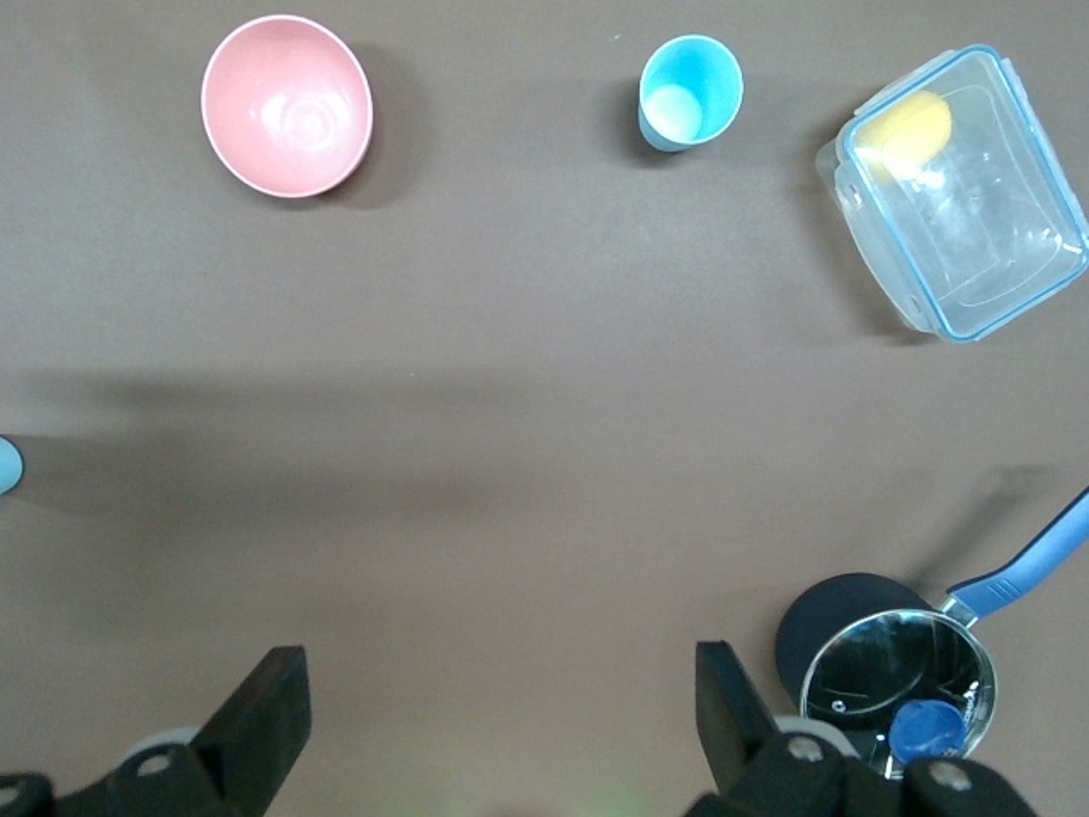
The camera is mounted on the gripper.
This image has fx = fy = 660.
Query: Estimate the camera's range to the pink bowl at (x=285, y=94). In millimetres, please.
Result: It's roughly 552 millimetres from the lens.
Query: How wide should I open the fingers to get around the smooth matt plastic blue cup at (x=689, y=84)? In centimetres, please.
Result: Somewhere near 8.3 centimetres.
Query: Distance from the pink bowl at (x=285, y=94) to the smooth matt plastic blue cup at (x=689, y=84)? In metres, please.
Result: The distance is about 0.342 metres.
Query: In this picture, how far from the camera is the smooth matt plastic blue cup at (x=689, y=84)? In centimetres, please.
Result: Its depth is about 55.0 centimetres.
